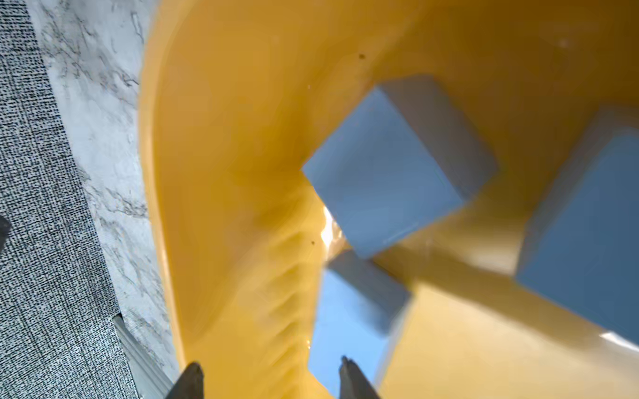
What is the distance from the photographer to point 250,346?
12.9 centimetres

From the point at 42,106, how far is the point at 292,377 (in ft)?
1.408

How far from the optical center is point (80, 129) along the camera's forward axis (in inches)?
11.17

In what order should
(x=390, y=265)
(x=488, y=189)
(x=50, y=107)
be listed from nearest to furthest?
(x=488, y=189) → (x=390, y=265) → (x=50, y=107)

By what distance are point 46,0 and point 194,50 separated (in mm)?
305

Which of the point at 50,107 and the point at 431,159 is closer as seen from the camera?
the point at 431,159

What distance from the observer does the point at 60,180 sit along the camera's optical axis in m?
0.380

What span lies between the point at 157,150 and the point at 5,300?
1.625 feet

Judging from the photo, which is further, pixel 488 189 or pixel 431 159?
pixel 488 189

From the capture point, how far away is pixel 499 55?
0.081m

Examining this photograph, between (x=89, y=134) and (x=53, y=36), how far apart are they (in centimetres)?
8.5

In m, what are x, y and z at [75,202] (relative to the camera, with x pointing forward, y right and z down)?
(0.399, -0.348, 0.004)

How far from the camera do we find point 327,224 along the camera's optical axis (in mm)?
130

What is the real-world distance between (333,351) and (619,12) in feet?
0.376

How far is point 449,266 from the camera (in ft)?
0.352

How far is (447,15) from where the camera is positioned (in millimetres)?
83

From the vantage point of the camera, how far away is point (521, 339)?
0.102 meters

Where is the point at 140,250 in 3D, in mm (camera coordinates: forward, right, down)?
(285, -176, 47)

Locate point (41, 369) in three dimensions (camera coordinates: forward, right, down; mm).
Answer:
(413, -421, 240)

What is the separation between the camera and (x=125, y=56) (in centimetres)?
19.3

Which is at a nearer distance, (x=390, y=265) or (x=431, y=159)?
(x=431, y=159)

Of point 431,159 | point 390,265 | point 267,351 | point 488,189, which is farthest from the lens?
point 267,351
